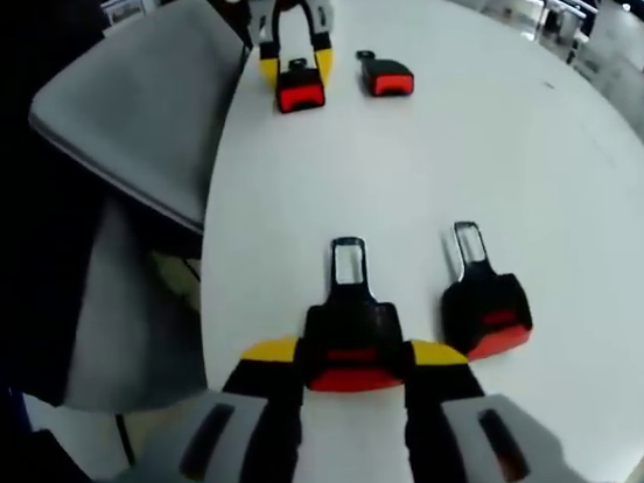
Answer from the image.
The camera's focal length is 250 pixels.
The nearer to the camera, of point [256, 92] and point [225, 291], is point [225, 291].
Point [508, 341] sits 0.10 metres from the camera.
Looking at point [163, 106] and point [511, 104], the one further back is point [511, 104].
In this image, the depth of point [203, 281] is roughly 0.16 metres.
The picture puts point [147, 181] at a depth of 0.15 metres.
